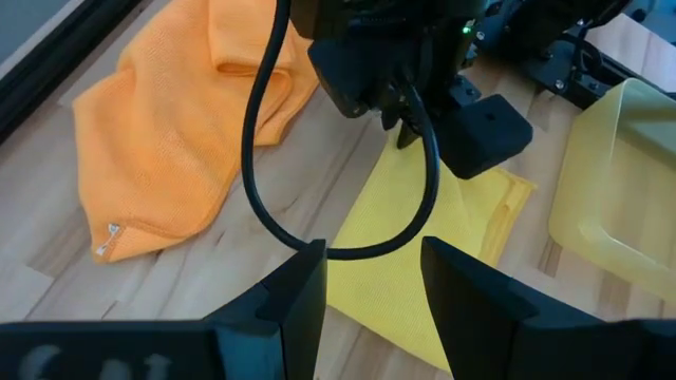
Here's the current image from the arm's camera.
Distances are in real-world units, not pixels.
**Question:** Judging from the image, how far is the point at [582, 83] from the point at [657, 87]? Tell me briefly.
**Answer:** I get 11.1 cm.

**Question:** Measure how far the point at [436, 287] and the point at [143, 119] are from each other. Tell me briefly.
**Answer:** Estimated: 27.2 cm.

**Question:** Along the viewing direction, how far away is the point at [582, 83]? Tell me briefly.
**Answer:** Estimated at 39.0 cm.

